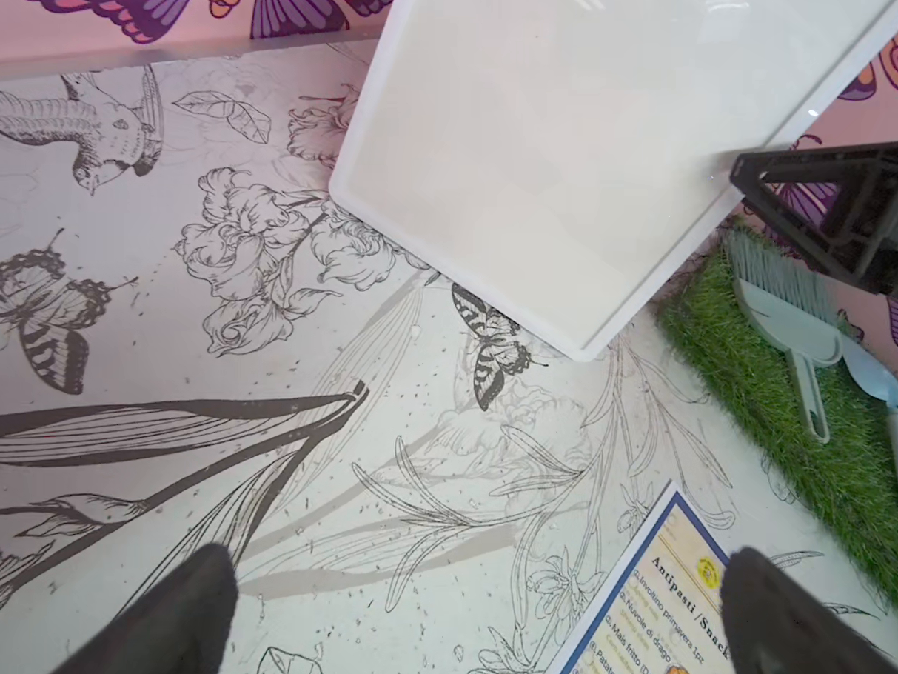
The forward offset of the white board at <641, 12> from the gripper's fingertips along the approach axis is 22.6 cm.
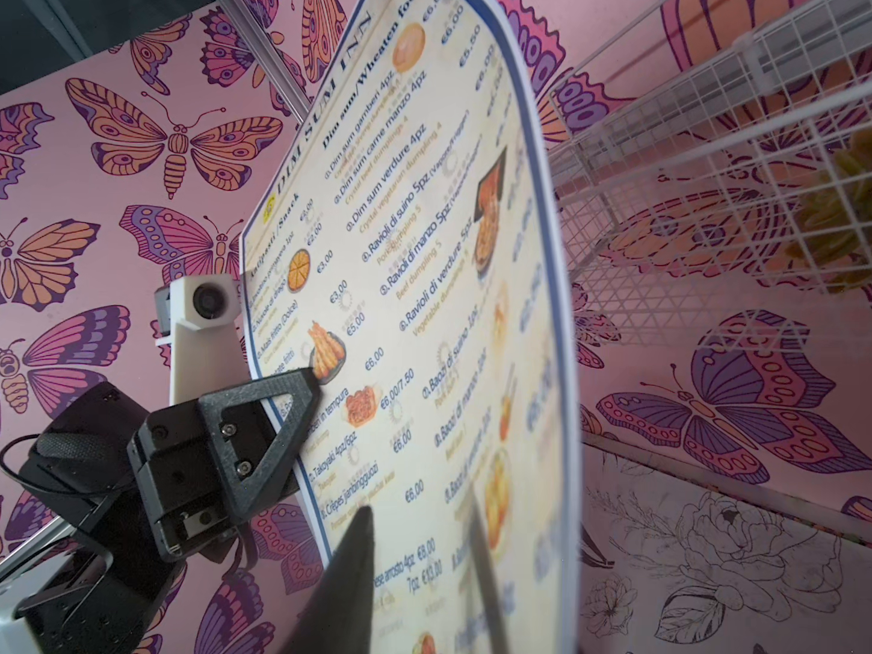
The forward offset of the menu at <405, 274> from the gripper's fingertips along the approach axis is 8.0 cm.
